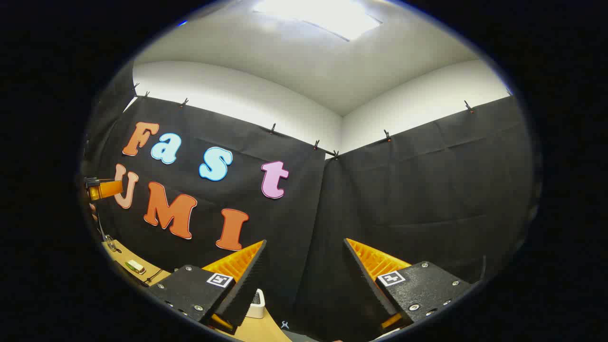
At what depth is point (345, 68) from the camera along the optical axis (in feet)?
5.626

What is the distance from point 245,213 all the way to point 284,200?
268 millimetres

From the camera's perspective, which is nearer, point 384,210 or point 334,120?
point 384,210

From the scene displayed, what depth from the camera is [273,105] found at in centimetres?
228.2

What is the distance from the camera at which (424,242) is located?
15.15 inches

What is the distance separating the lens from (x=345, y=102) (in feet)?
8.143

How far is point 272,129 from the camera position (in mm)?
1096

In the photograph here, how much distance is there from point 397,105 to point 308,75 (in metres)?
1.518

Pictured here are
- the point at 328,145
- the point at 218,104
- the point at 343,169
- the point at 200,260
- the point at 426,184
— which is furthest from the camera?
the point at 328,145

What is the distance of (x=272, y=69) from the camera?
1.978 meters

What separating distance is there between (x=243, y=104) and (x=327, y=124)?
1.572 m

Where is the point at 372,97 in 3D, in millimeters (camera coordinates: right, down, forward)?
(1180, -1533, 2141)

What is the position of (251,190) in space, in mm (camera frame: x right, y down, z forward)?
(-320, 110, 878)

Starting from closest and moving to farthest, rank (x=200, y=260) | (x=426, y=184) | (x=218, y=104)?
(x=426, y=184)
(x=200, y=260)
(x=218, y=104)

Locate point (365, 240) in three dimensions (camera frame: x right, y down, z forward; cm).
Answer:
(29.6, 36.5, 64.3)

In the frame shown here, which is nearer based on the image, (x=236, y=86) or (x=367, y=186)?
(x=367, y=186)

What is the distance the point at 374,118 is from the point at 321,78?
1.163 m

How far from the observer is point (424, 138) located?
56.6cm

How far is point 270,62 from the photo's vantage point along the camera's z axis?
6.020 feet

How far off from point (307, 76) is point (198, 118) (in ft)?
6.649

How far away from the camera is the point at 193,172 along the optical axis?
736mm

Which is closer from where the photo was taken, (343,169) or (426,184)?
(426,184)

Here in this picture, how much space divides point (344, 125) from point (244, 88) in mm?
1993
